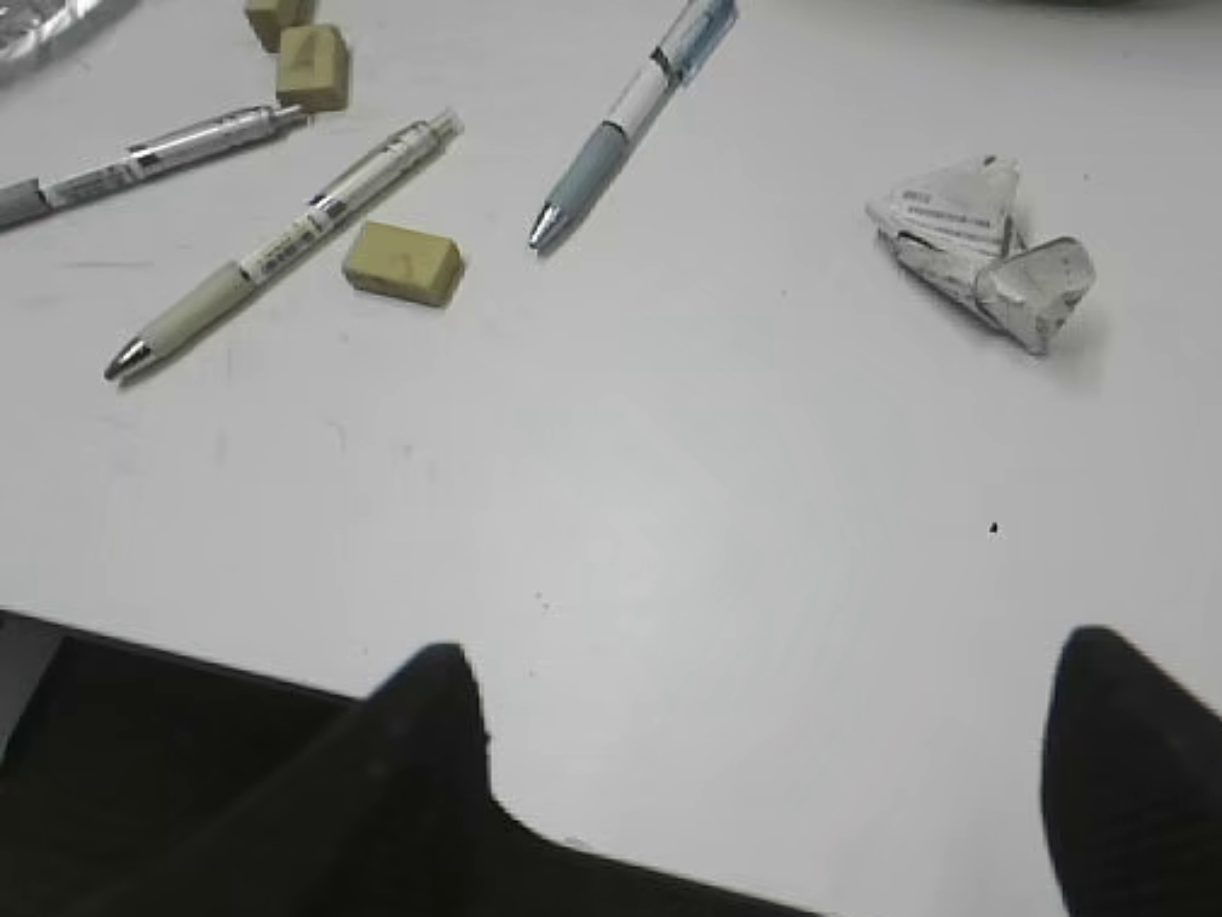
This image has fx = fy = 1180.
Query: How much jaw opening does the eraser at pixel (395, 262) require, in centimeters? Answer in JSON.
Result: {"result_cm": 2.3}
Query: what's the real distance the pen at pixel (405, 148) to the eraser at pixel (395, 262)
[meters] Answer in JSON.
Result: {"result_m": 0.051}
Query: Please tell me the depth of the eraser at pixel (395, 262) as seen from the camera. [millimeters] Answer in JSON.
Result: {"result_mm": 390}
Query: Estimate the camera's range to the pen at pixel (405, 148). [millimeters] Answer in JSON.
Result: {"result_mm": 416}
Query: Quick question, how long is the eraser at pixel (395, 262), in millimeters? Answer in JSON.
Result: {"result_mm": 35}
